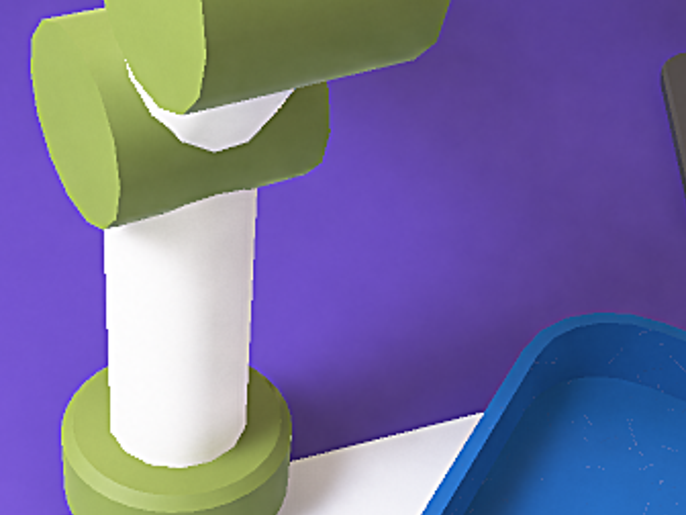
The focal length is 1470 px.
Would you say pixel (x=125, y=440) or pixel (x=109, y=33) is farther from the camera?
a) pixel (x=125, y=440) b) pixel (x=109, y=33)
a)
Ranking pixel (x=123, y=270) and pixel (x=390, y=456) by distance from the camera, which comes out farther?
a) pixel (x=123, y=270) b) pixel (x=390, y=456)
b)
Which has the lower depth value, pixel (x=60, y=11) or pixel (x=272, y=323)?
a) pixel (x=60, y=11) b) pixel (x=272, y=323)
b)
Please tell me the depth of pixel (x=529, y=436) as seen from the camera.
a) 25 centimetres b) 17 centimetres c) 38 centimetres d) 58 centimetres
d)
